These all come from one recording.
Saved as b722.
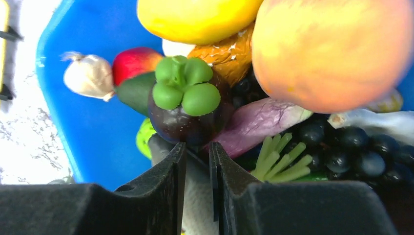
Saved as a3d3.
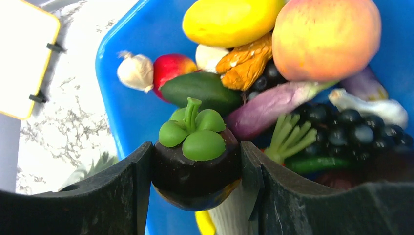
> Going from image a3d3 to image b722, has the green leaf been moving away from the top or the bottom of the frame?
The bottom
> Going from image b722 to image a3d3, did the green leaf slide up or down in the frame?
Down
